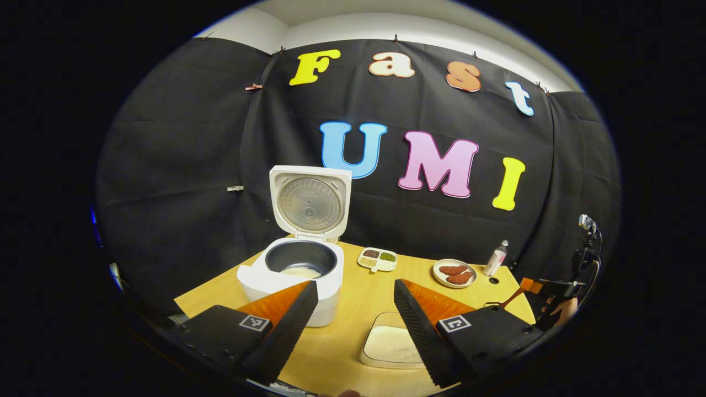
Quick one: depth of the spot at pixel (358, 256)? Report lengths in mm. Digits only.
746
Can you estimate how far the spot at pixel (348, 297) is from the spot at pixel (346, 79)? Report lengths in mm. Digits only.
1098
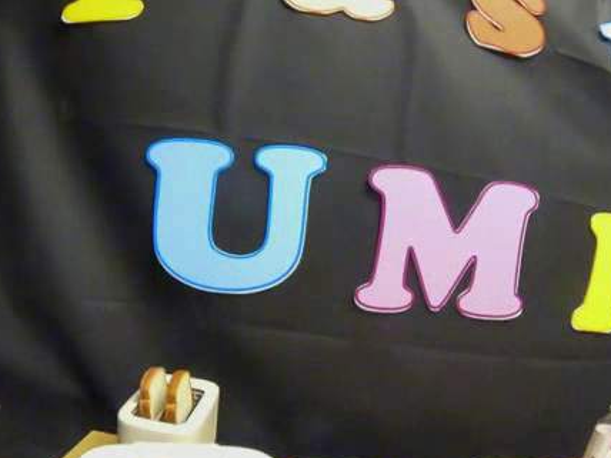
Quick one: depth of the spot at pixel (561, 283)? Report lengths in mm. Digits only.
858
Can you estimate how far the spot at pixel (226, 270) is from the spot at pixel (123, 364)? Report lengths in mm. Digits only.
294
